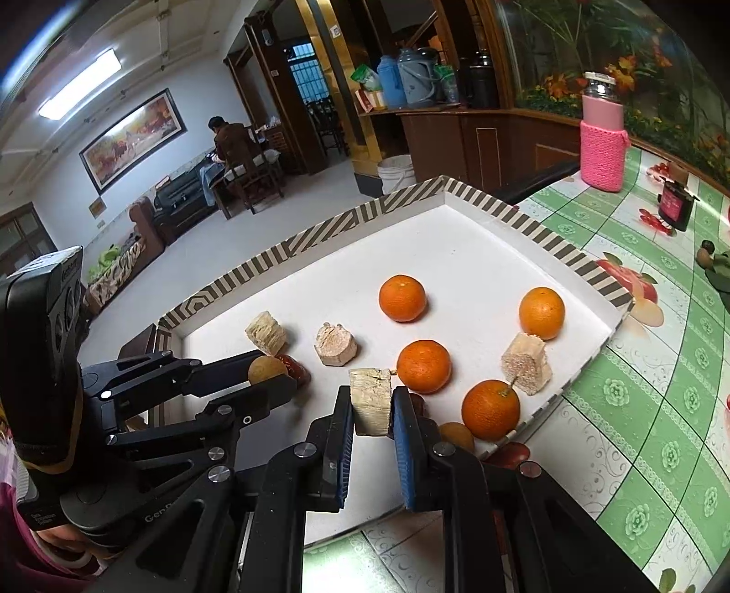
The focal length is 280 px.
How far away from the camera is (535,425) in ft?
0.44

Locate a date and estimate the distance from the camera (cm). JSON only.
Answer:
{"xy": [513, 454], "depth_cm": 12.7}

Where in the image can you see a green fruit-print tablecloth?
(639,411)

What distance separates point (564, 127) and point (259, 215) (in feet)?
9.26

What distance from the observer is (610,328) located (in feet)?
0.49

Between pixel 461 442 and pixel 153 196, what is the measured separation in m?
5.24

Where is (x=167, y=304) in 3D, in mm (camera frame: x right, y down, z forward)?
(-1792, -178, 2056)

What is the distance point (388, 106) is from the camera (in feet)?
4.25

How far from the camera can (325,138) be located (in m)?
3.47

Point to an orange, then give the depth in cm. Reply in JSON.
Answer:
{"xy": [424, 367], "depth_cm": 14.8}

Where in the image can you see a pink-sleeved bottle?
(602, 137)

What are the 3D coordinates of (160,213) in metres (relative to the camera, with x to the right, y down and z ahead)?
(-3.143, -1.698, 3.182)

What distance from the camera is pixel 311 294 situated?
0.24 meters

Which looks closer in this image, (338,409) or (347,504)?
(338,409)

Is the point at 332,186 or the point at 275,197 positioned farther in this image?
the point at 275,197

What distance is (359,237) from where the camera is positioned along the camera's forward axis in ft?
0.88

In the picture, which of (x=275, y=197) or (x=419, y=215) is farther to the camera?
(x=275, y=197)

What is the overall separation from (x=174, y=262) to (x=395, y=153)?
9.030 ft

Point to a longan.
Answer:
(456, 436)

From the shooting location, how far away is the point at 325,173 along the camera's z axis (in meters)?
3.06

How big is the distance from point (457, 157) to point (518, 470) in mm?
1486

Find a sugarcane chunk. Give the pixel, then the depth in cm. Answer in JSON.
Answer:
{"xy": [370, 400], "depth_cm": 11.3}

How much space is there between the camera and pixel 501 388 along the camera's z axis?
4.84 inches
